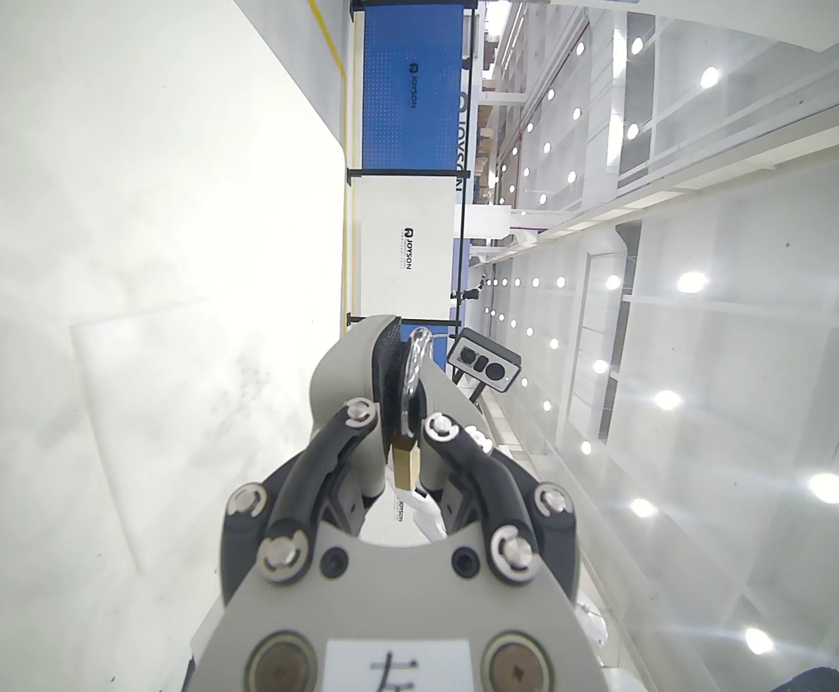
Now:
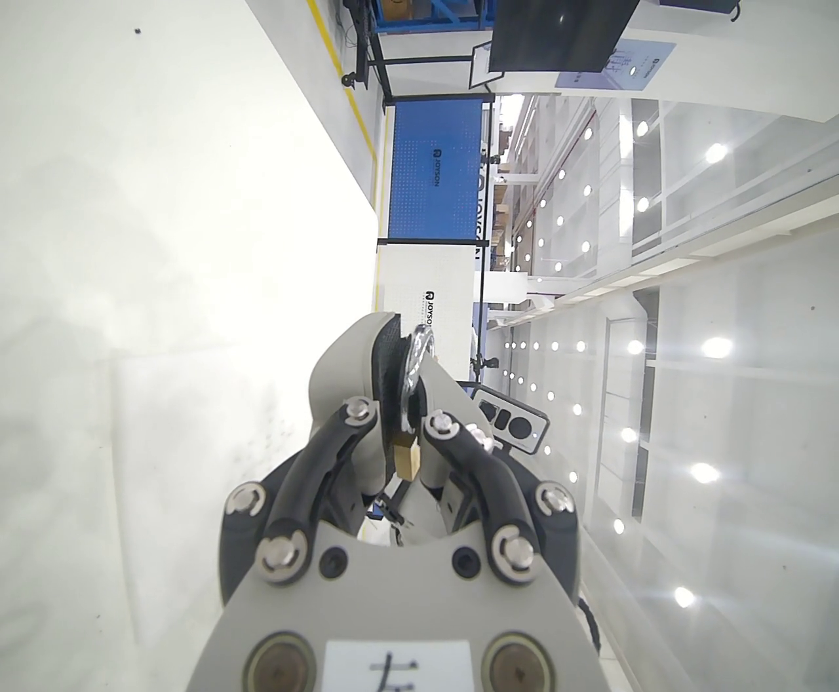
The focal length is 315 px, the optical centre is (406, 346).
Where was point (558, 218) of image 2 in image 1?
[545, 145]
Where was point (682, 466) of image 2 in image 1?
[647, 395]
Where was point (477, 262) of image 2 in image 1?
[458, 194]
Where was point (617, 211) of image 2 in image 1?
[605, 138]
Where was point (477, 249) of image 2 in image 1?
[458, 180]
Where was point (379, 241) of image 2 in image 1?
[351, 173]
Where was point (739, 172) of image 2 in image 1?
[731, 99]
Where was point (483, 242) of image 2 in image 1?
[464, 173]
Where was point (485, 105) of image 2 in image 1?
[467, 11]
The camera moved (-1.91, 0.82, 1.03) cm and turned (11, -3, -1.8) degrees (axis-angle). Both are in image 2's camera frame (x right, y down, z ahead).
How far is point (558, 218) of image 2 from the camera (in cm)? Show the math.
In image 1: (545, 145)
Lens distortion: small
Corrected for the turn = (545, 145) rotated by (-11, 3, 1.8) degrees = (556, 222)
Shift in y = 222 − 218 = 4 px, too small to triangulate
Estimated depth ≈ 593.8 cm
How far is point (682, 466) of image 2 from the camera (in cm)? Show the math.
In image 1: (647, 395)
Lens distortion: too large to triangulate
Estimated depth ≈ 357.7 cm
